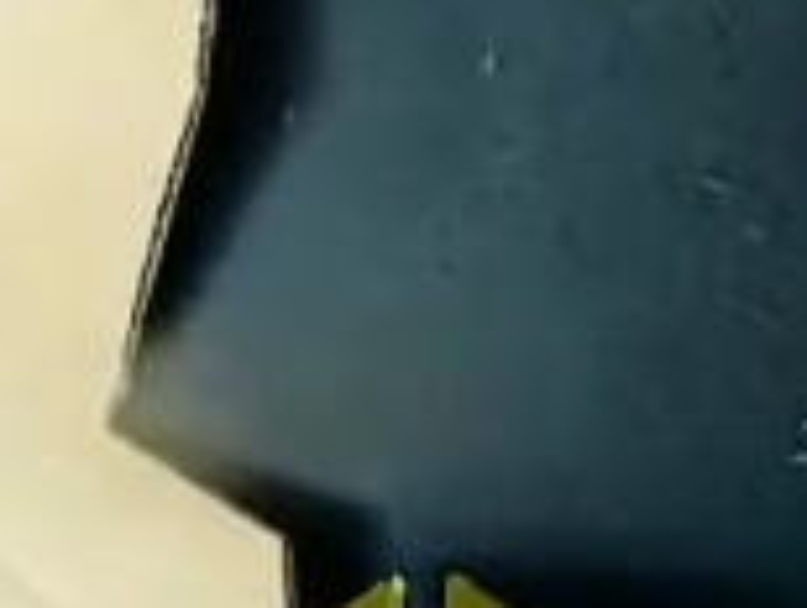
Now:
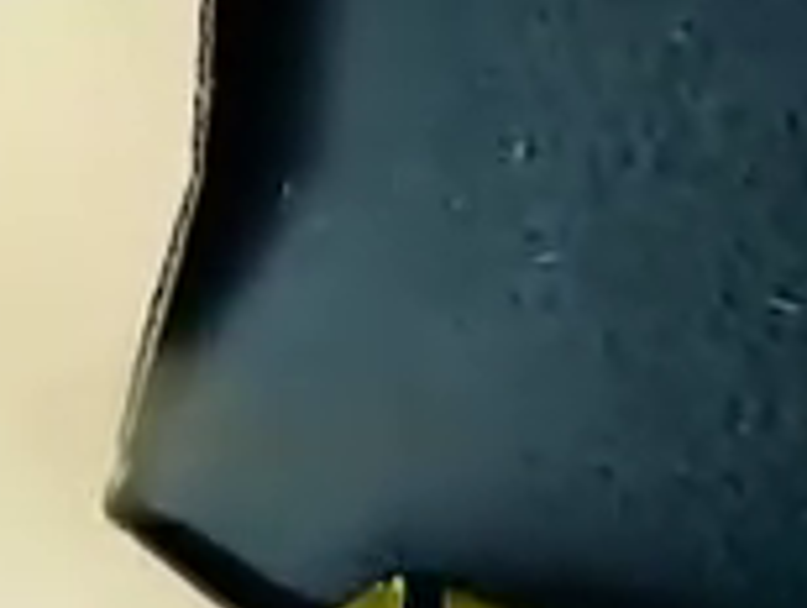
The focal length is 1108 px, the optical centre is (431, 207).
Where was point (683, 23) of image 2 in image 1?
[670, 1]
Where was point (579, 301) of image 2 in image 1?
[568, 271]
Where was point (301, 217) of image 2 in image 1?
[301, 194]
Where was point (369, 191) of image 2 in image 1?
[368, 167]
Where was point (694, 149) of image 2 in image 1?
[680, 122]
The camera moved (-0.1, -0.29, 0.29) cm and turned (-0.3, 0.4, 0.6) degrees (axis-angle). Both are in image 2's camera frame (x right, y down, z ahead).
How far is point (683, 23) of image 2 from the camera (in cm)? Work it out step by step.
In image 1: (670, 1)
Lens distortion: small
Corrected for the turn = (670, 1) rotated by (0.3, -0.4, -0.6) degrees = (660, -7)
Parallax in y = -7 - 23 = -30 px
Pixels from centre = -7 - 207 = -214 px
Depth = (focal length × move down - pixels from centre × move ahead) / parallax = (1108 × (-0.29) - (-214) × 0.29) / (-30) = (-321.32 - (-62.06)) / (-30) = -259.26 / (-30) = 8.6 cm
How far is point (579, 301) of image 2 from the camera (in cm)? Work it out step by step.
In image 1: (568, 271)
Lens distortion: small
Corrected for the turn = (568, 271) rotated by (0.3, -0.4, -0.6) degrees = (561, 264)
Parallax in y = 264 - 301 = -37 px
Pixels from centre = 264 - 207 = 57 px
Depth = (focal length × move down - pixels from centre × move ahead) / parallax = (1108 × (-0.29) - 57 × 0.29) / (-37) = (-321.32 - 16.53) / (-37) = -337.85 / (-37) = 9.1 cm
